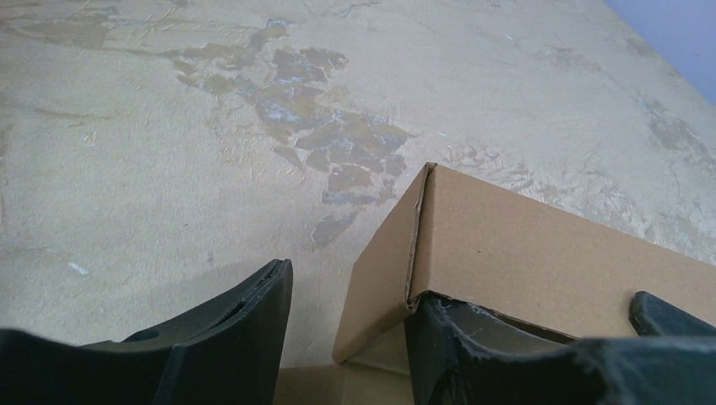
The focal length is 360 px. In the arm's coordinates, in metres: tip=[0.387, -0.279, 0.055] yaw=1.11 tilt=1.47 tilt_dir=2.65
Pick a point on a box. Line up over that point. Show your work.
Box: pixel (473, 244)
Where the gripper would land: (324, 303)
Offset right in the image ≈ 0.025 m
Offset up in the image ≈ -0.016 m (measured in the arm's xy plane; from this camera angle, the point appears above the landing spot)
Image right, in the arm's axes = (cos(yaw), sin(yaw)) = (cos(1.11), sin(1.11)) = (0.445, 0.896)
Image up, in the arm's axes = (-sin(yaw), cos(yaw)) = (-0.896, 0.445)
Move = offset right × image right + offset up × image up = 0.025 × (0.445, 0.896) + (-0.016) × (-0.896, 0.445) = (0.025, 0.015) m
New position = tip + move = (0.387, -0.279) + (0.025, 0.015) = (0.412, -0.264) m
Distance to move = √(0.025² + 0.015²) = 0.029 m
Lined up before moving (within 0.02 m)? 0.029 ≥ 0.02, so no
